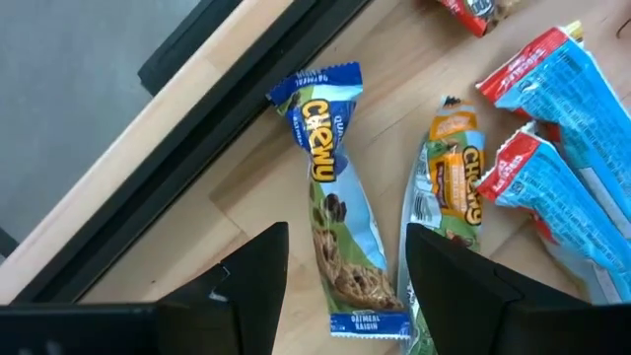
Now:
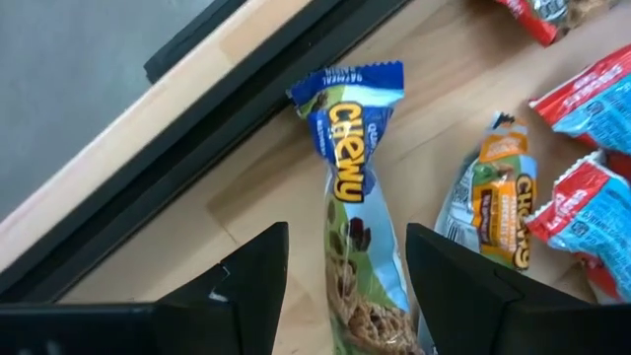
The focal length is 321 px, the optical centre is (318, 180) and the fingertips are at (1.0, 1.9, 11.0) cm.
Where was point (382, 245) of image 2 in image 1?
[357, 215]
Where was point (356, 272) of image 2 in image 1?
[336, 240]
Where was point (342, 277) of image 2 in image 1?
[326, 244]
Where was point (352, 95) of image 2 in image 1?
[320, 93]
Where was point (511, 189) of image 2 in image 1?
[459, 160]
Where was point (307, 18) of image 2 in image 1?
[279, 29]
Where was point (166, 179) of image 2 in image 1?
[171, 179]
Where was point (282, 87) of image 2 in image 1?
[262, 91]
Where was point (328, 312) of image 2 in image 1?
[320, 277]
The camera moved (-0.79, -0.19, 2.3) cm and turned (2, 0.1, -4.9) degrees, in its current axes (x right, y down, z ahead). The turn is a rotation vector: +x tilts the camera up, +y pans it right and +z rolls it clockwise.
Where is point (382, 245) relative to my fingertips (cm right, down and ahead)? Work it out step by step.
Match in image 1: (357, 215)
Lens distortion: small
With the camera's turn undone = (357, 215) rotated by (-2, -0.1, 4.9) degrees = (353, 230)
Shift in x = 353 - 382 = -29 px
Pixels from centre = 353 - 318 = 35 px
Depth = (focal length · move right - pixels from centre · move ahead) / shift = (321 · (-0.79) - 35 · 2.3) / (-29) = (-253.59 - 80.5) / (-29) = -334.09 / (-29) = 11.5 cm
Right of the camera = (x - centre x) · depth / focal length = (382 - 318) · 11.5 / 321 = 2.3 cm
Down from the camera = (y - centre y) · depth / focal length = (245 - 180) · 11.5 / 321 = 2.3 cm
Offset = (right, down, depth) - fingertips = (2.3, 2.3, 11.5) - (1.0, 1.9, 11.0) = (1.3, 0.4, 0.5) cm
Between the fingers? yes
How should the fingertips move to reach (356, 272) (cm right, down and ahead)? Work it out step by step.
Match in image 1: (336, 240)
Lens distortion: small
With the camera's turn undone = (336, 240) rotated by (-2, -0.1, 4.9) degrees = (330, 253)
Shift in x = 330 - 356 = -26 px
Pixels from centre = 330 - 318 = 12 px
Depth = (focal length · move right - pixels from centre · move ahead) / shift = (321 · (-0.79) - 12 · 2.3) / (-26) = (-253.59 - 27.6) / (-26) = -281.19 / (-26) = 10.8 cm
Right of the camera = (x - centre x) · depth / focal length = (356 - 318) · 10.8 / 321 = 1.3 cm
Down from the camera = (y - centre y) · depth / focal length = (272 - 180) · 10.8 / 321 = 3.1 cm
Offset = (right, down, depth) - fingertips = (1.3, 3.1, 10.8) - (1.0, 1.9, 11.0) = (0.3, 1.2, -0.2) cm
Between the fingers? maybe
